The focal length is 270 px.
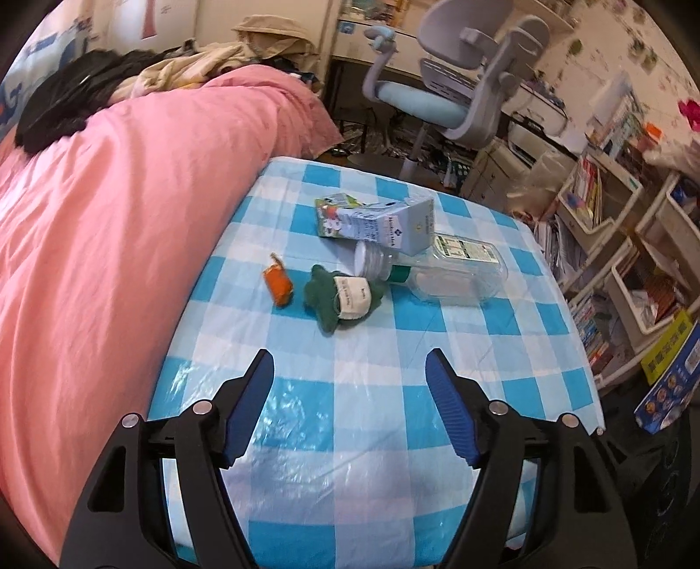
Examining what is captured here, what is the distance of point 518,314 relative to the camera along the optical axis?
29.4cm

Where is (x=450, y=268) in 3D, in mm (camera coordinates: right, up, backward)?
(98, 15, -246)

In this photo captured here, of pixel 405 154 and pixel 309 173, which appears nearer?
pixel 309 173

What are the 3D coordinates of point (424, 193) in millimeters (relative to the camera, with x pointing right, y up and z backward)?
(127, 153, -423)

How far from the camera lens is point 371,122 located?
1.37 meters

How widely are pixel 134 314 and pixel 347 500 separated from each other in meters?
0.20

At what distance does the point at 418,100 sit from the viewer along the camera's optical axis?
576 millimetres

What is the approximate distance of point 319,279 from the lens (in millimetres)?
230

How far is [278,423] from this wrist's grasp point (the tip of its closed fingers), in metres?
0.09

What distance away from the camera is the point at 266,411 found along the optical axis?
17.1 centimetres

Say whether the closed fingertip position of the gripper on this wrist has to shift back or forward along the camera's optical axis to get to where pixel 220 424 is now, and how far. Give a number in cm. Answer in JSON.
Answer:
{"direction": "back", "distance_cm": 6.5}

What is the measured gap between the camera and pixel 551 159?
2.382 feet

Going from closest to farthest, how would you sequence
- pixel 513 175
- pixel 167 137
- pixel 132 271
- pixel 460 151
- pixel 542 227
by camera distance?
pixel 132 271 → pixel 167 137 → pixel 542 227 → pixel 513 175 → pixel 460 151

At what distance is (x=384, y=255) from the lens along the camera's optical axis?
240 mm

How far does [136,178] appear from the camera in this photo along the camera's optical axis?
0.22 meters

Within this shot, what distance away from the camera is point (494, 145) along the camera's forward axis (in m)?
1.07

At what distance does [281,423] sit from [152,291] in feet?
0.47

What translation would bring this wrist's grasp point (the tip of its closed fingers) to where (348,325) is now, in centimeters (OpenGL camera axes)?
(0.1, -0.1, -10.5)

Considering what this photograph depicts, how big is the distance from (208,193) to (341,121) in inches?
51.09

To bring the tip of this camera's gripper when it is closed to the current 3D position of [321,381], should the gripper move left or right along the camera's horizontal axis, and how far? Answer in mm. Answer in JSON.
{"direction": "left", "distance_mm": 20}

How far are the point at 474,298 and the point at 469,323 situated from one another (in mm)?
41

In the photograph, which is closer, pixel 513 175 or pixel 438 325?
pixel 438 325

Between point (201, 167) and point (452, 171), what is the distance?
145.6 centimetres

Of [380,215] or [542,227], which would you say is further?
[542,227]

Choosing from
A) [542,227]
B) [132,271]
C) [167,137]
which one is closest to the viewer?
[132,271]

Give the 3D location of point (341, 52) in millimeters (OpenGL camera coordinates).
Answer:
(-27, 994, -835)

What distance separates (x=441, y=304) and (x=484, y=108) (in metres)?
0.57
